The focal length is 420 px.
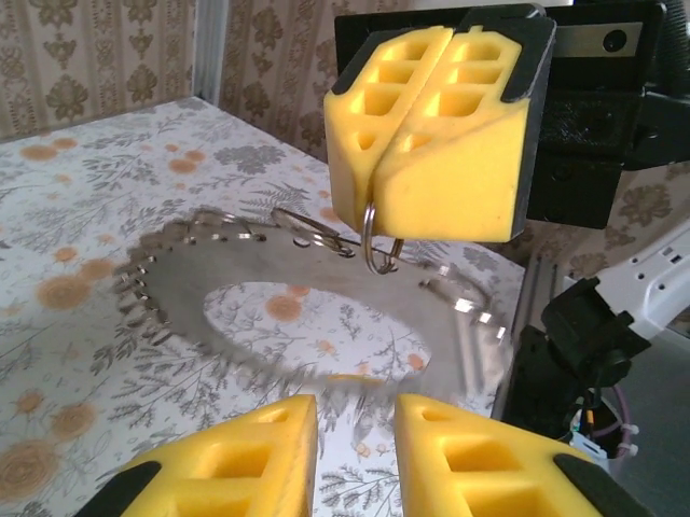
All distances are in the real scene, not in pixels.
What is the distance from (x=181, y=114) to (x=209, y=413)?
0.59 m

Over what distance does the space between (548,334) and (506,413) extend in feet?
0.32

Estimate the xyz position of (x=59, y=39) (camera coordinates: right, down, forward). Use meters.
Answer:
(-0.413, -0.314, 0.594)

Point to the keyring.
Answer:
[372,242]

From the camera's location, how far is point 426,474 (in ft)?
0.20

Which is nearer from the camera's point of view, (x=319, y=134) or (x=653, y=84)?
(x=653, y=84)

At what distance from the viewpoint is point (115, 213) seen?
51.7cm

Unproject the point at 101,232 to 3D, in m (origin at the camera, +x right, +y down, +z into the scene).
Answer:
(-0.289, -0.032, 0.488)

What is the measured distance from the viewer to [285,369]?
1.378ft

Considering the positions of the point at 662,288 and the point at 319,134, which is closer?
the point at 662,288

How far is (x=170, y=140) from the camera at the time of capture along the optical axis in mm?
680

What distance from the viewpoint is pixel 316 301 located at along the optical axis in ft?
1.66

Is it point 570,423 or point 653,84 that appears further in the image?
point 570,423

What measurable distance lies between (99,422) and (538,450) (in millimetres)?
367

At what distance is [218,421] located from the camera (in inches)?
14.21

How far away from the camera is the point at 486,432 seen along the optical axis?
2.84 inches

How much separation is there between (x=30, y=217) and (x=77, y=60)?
30.2cm

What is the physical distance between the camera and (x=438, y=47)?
4.37 inches
